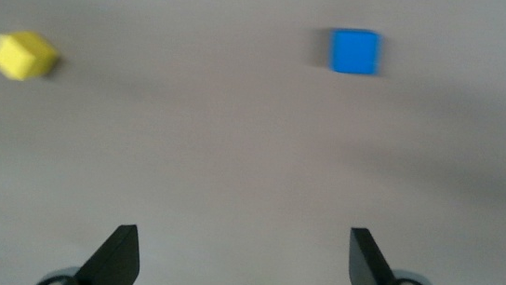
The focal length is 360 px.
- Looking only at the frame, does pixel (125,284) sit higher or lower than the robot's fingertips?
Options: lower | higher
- lower
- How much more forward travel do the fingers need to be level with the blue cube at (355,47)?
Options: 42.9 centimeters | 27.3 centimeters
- 27.3 centimeters
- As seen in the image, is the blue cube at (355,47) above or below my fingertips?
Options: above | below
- above
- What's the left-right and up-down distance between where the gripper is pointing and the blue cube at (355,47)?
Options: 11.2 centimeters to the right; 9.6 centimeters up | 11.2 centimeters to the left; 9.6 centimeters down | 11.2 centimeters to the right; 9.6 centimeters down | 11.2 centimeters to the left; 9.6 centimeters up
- 11.2 centimeters to the right; 9.6 centimeters up
